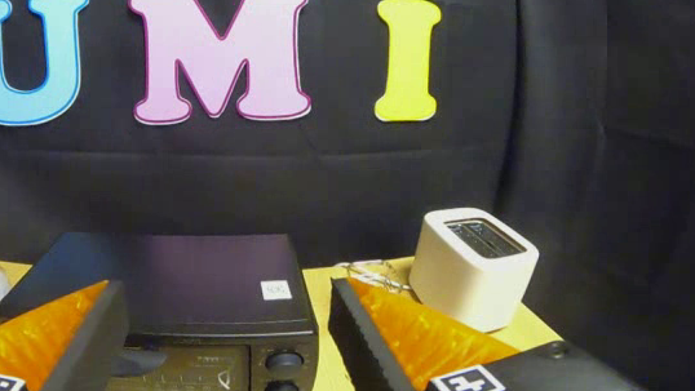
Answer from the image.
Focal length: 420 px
* **the white slot toaster seen at (x=477, y=266) camera range:** 57 centimetres
* **the black toaster oven seen at (x=215, y=343) z distance from camera:** 36 centimetres
* **range to point (x=197, y=307):** 38 centimetres
